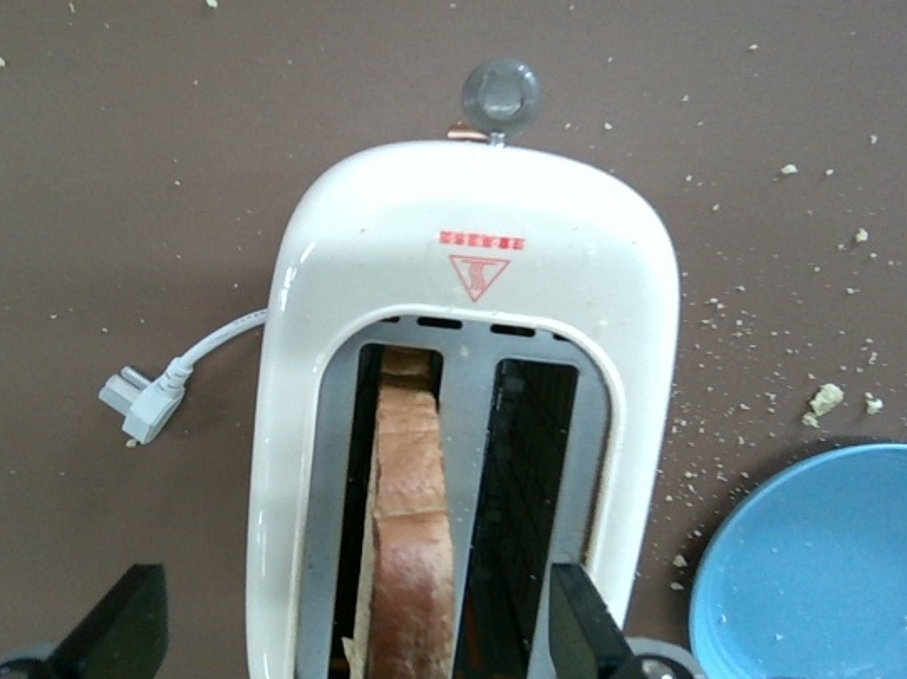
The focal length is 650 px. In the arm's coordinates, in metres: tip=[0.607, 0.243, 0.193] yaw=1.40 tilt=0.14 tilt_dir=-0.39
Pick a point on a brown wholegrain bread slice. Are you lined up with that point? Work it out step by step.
Brown wholegrain bread slice: pixel (401, 653)
Going straight down, the gripper lands at: (360, 578)
Gap right in the picture ≈ 0.012 m
Gap up in the picture ≈ 0.002 m
Picture right, in the arm's axes = (cos(yaw), sin(yaw)) = (cos(1.40), sin(1.40)) = (0.170, 0.985)
Picture up, in the arm's axes = (-sin(yaw), cos(yaw)) = (-0.985, 0.170)
Move = gap right × picture right + gap up × picture up = 0.012 × (0.170, 0.985) + 0.002 × (-0.985, 0.170) = (0.000, 0.012) m
Goal = tip + move = (0.607, 0.243) + (0.000, 0.012) = (0.607, 0.255) m
Length of the move = √(0.000² + 0.012²) = 0.012 m
Lined up (within 0.02 m)? 0.012 < 0.02, so yes
